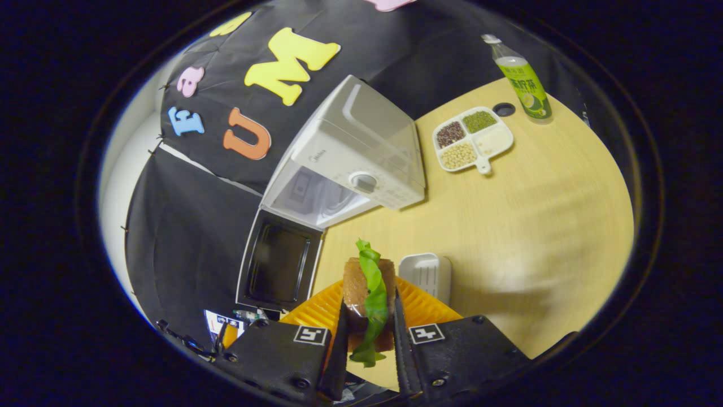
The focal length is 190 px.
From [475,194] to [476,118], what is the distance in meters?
0.200

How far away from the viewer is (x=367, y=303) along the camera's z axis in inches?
3.53

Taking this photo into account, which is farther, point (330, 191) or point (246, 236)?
point (246, 236)

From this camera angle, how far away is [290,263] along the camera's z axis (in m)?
0.517

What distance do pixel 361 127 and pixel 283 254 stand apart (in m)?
0.469

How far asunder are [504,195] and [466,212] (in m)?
0.075

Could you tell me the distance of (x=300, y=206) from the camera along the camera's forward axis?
1.829 ft

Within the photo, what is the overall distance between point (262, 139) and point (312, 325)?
3.062 feet

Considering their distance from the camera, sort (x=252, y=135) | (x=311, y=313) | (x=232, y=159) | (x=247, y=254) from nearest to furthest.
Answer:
(x=311, y=313), (x=247, y=254), (x=252, y=135), (x=232, y=159)

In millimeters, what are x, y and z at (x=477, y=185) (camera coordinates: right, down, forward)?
(204, -46, 276)

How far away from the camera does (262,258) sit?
461 mm

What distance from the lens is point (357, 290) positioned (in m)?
0.099

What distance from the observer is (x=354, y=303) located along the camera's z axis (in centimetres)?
9.3

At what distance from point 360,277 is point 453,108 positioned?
1.748ft

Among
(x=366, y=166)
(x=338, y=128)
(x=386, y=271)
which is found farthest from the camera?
(x=366, y=166)

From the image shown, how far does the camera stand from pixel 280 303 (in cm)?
45.2

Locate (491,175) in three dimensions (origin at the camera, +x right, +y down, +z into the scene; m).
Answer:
(0.226, -0.066, 0.258)

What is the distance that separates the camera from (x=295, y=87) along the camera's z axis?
501mm

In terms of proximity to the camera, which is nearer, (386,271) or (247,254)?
(386,271)

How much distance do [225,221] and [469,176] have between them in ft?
4.159

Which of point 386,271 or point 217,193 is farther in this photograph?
point 217,193

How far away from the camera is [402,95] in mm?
490

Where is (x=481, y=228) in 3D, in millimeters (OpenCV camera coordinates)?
(187, 35, 242)
